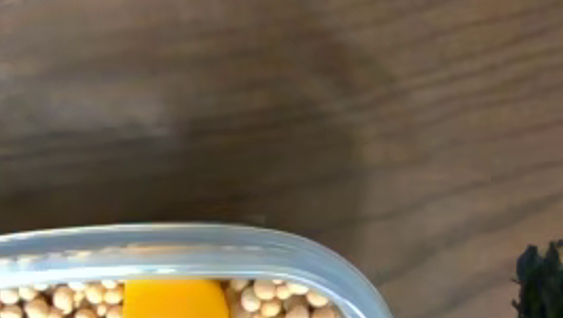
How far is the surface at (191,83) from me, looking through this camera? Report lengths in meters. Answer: 0.243 m
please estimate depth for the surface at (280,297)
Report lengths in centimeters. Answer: 20.5 cm
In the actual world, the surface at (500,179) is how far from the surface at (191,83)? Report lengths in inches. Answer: 4.7 in
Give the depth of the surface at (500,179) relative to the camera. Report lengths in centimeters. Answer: 27.3 cm
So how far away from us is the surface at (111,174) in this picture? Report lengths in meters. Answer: 0.246 m
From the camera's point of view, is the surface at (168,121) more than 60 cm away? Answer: no
